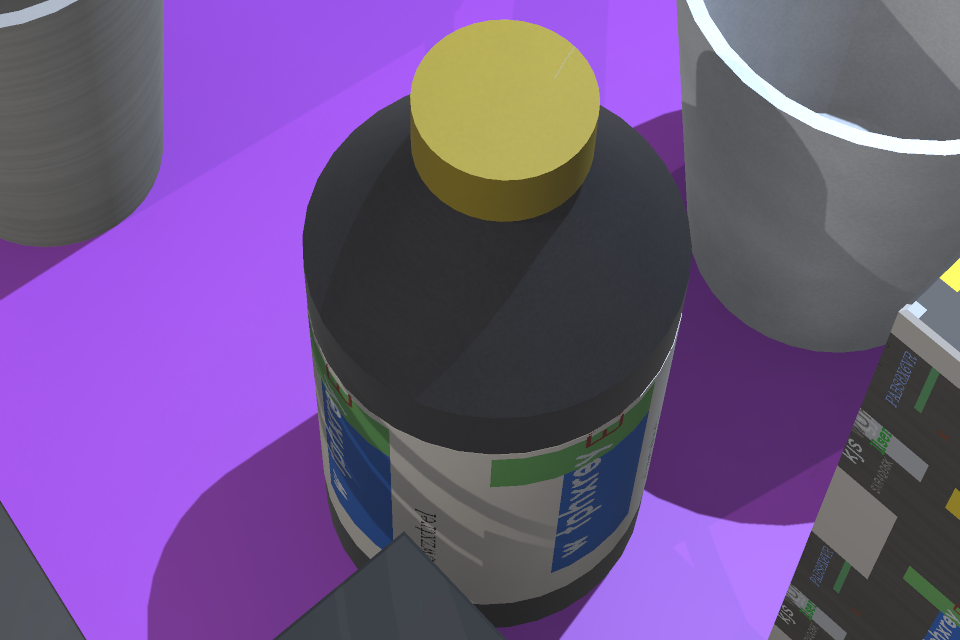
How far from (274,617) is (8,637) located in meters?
0.056

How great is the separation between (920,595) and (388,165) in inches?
4.63

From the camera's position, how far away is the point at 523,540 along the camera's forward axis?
43.9cm

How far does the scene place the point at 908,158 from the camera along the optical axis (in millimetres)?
413

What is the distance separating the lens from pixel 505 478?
411 mm

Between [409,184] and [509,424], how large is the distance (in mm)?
45

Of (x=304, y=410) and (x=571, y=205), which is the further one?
(x=304, y=410)

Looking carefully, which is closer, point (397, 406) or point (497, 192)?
point (497, 192)

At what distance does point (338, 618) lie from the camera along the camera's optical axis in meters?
0.400

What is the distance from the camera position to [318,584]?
19.14 inches

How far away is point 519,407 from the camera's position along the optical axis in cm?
38.7

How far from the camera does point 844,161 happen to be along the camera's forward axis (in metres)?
0.420

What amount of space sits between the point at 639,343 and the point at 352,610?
0.069 meters

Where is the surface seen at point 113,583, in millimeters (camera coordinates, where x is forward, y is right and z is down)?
(485, -78, 56)

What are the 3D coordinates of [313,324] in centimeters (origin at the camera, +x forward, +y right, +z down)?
(40.8, -3.0, 0.1)

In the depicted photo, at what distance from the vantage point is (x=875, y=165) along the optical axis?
419 mm

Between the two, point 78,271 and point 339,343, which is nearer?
point 339,343
